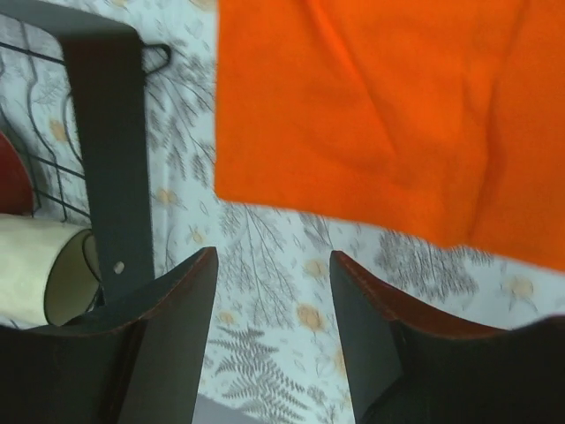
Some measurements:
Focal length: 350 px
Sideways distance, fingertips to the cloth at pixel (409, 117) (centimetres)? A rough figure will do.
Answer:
The side offset from the fingertips to the cloth at pixel (409, 117) works out to 7 cm to the right.
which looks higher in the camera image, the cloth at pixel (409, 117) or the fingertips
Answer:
The cloth at pixel (409, 117) is higher in the camera image.
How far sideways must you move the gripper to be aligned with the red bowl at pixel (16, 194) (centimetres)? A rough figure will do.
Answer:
Measured left/right from the fingertips, the red bowl at pixel (16, 194) sits 24 cm to the left.
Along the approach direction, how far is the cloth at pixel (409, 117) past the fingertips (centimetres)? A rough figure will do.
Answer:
For the fingertips to be even with the cloth at pixel (409, 117), the arm must advance 7 cm.
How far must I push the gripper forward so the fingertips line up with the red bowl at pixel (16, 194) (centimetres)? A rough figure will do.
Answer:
Along the gripper's pointing direction, the red bowl at pixel (16, 194) lies ahead of the fingertips by 13 cm.
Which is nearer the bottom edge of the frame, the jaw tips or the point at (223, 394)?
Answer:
The point at (223, 394) is nearer the bottom of the frame than the jaw tips.
